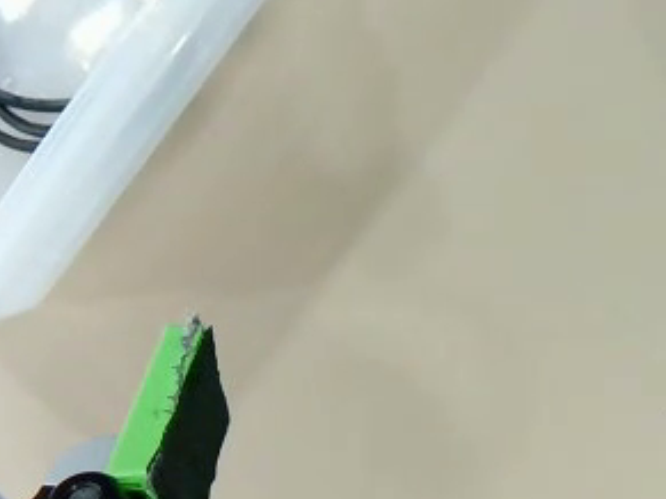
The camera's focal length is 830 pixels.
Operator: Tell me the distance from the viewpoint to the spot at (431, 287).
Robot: ~38.4 cm
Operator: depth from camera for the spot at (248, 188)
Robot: ~40.2 cm
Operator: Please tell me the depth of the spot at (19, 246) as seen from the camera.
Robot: ~31.9 cm
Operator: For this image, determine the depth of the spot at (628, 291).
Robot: ~36.7 cm
